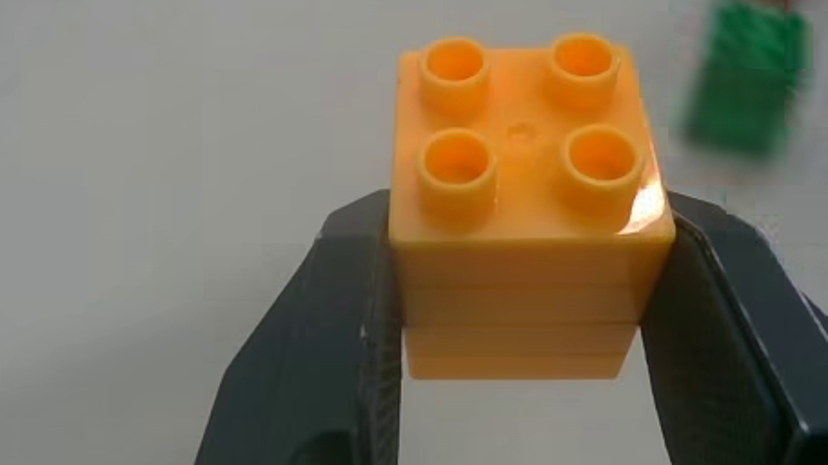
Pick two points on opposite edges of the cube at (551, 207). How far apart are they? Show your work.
Real span ≈ 3.2 cm
Opposite edges: (391, 207), (669, 207)
Span in pixels = 669 - 391 = 278 px
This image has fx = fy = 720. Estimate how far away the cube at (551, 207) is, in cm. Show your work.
Depth = focal length × real span / span in pixels = 720 × 3.2 / 278 = 8.3 cm
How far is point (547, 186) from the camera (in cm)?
8.3
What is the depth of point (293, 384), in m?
0.06
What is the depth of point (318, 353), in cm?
6.5
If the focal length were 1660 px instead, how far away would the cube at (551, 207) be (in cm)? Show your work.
Depth = focal length × real span / span in pixels = 1660 × 3.2 / 278 = 19.1 cm
